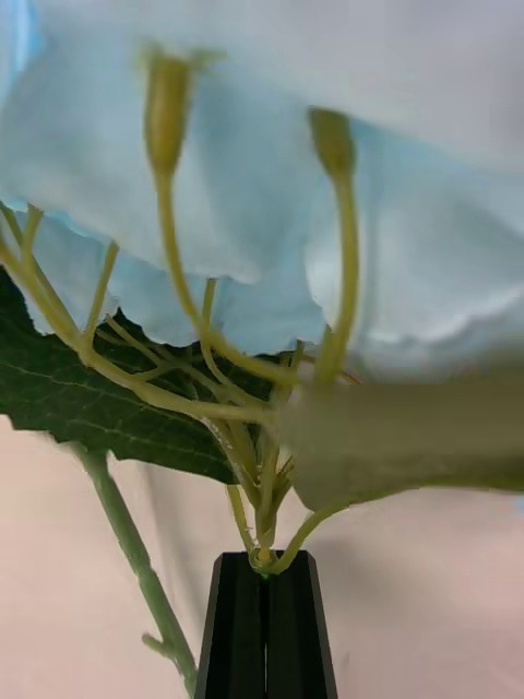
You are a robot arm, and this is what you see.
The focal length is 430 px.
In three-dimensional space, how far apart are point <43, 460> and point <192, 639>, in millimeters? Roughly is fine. 77
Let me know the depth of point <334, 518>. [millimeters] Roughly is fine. 125
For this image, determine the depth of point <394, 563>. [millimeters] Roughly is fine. 123
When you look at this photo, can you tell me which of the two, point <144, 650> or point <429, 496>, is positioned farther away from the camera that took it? point <144, 650>
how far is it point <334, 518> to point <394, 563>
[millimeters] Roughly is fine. 21
